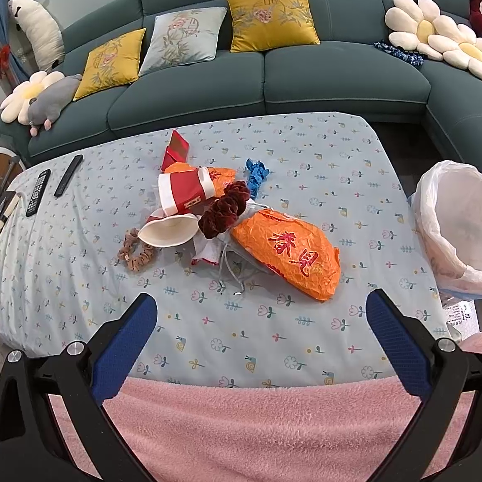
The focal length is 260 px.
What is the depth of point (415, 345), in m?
0.066
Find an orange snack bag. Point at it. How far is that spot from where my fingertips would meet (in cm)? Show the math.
Where the fingertips would meet: at (258, 284), depth ≈ 13.1 cm
Orange snack bag: at (292, 250), depth ≈ 32.1 cm
Ahead = object depth − fingertip depth = 32.1 − 13.1 = 19.0 cm
Right of the fingertips ≈ 4.2 cm
Down from the fingertips ≈ 0.7 cm
Total distance = √(ahead² + right² + down²) = √(19.0² + 4.2² + 0.7²) = 19.5 cm
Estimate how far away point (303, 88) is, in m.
0.858
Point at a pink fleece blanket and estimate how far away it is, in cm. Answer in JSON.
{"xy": [279, 425], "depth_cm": 20.5}
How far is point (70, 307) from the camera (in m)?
0.345
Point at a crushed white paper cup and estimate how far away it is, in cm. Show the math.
Location: (166, 230)
Opposite edges: (166, 216), (172, 246)
Apparent span = √((172 − 166)² + (246 − 216)²) = 31 px
Real span ≈ 4.3 cm
Depth = focal length × real span / apparent span = 260 × 4.3 / 31 = 36.1 cm
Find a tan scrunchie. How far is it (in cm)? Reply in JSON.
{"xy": [135, 250], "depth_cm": 40.6}
